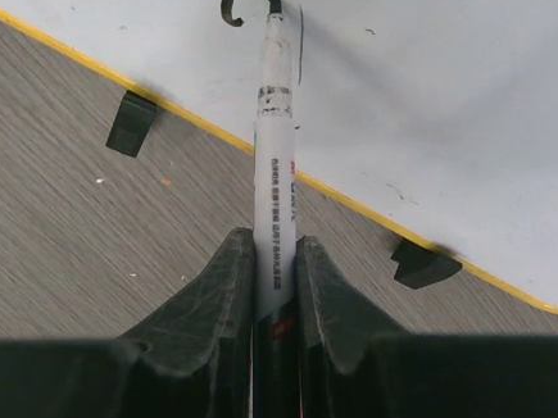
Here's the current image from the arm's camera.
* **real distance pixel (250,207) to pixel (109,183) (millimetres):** 65
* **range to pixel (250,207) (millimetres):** 260
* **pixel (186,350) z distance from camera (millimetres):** 73
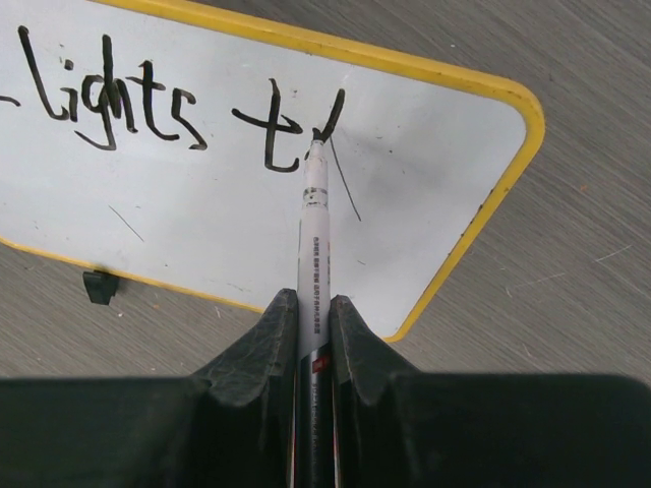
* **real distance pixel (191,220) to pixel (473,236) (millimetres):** 153
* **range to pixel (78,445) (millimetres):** 31
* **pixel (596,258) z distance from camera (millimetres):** 329
